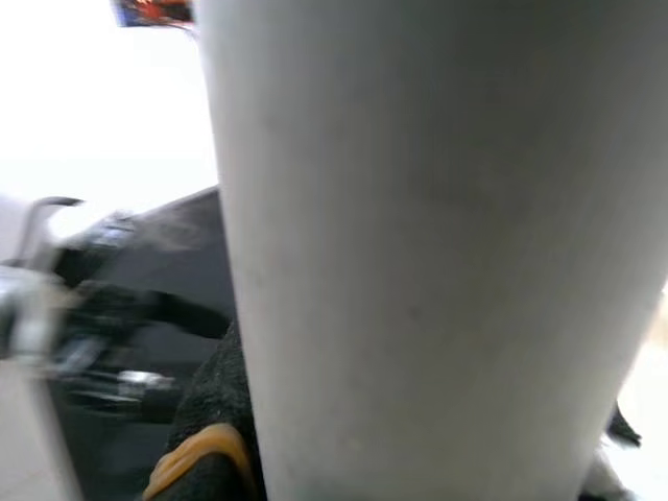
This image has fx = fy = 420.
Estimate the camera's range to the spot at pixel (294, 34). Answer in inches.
1.5 in
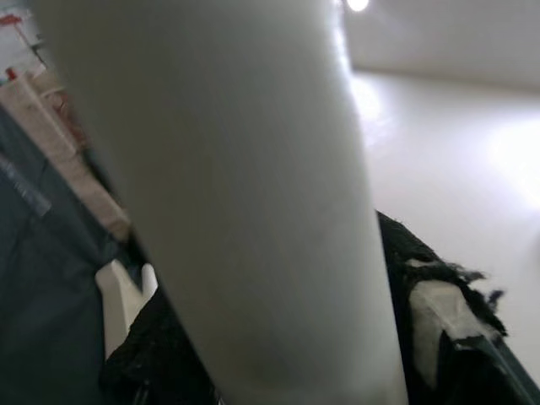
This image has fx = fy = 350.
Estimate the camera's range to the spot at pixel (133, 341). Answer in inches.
2.4 in
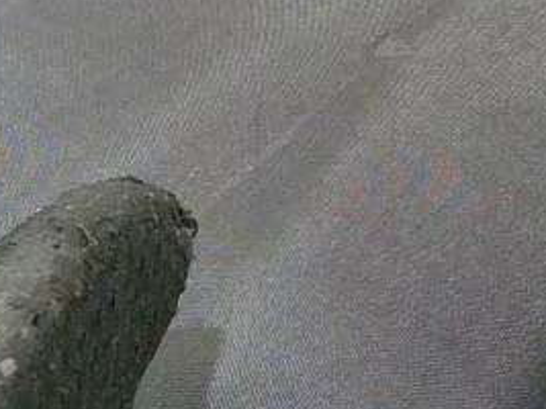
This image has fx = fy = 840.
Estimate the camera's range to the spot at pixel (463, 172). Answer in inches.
5.9 in
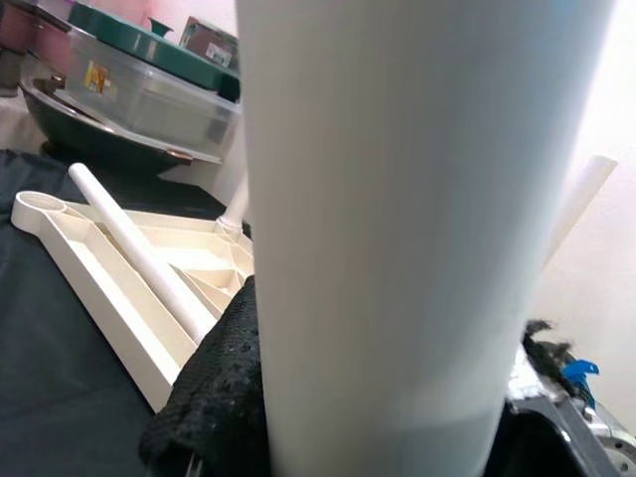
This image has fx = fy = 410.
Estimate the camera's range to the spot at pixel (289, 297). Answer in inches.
2.4 in
